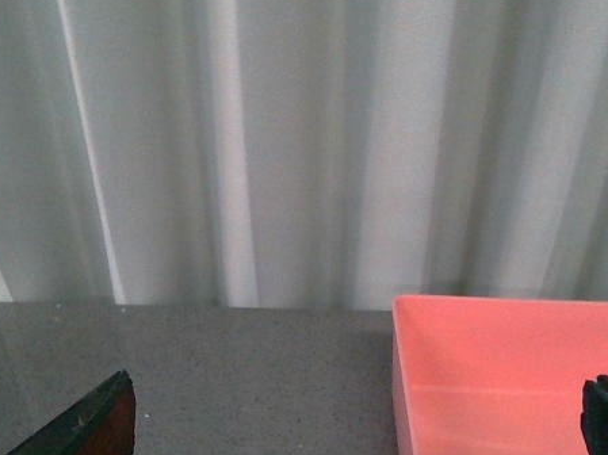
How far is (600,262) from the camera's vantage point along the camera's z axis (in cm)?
68.9

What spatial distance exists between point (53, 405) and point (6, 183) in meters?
0.27

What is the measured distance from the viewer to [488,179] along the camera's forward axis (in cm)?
64.8

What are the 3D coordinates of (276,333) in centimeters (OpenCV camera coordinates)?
(-3.2, 12.5, 62.6)

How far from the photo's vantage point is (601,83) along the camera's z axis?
1.778ft

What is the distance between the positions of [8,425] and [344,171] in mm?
435

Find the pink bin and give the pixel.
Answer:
[404,452]

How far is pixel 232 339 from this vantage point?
616mm

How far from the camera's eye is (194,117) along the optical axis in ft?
2.05

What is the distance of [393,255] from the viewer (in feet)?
2.11

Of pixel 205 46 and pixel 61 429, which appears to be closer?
pixel 61 429

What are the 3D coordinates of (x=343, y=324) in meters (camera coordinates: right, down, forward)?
(0.047, 0.117, 0.645)

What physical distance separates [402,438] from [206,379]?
0.752ft

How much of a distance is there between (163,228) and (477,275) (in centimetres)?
40.6

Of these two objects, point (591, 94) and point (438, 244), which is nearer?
point (591, 94)

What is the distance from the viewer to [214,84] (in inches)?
22.09

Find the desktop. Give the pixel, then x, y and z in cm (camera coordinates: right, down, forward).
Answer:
[236,424], at (-6.3, 18.4, 49.1)

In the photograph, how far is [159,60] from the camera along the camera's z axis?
1.899 feet

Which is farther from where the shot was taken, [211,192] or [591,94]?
[211,192]
